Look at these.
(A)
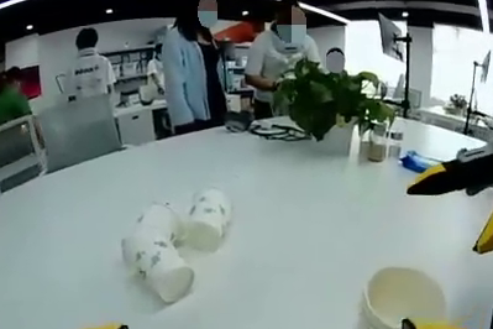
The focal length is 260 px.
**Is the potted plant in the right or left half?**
right

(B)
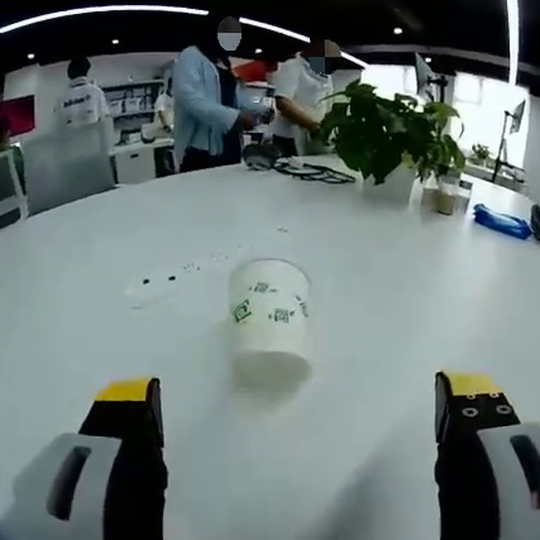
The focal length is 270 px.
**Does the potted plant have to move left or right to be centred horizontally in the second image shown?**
left

